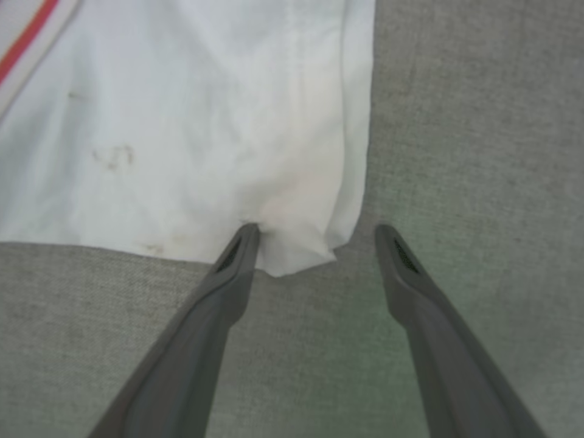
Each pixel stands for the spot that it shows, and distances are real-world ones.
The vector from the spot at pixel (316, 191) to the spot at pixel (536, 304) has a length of 0.097 metres.
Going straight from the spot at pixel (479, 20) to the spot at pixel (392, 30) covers 0.032 metres.
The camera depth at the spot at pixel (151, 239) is 0.101 metres.
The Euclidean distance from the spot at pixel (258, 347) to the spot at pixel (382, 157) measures 0.080 metres.
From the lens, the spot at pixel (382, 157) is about 0.100 metres away.
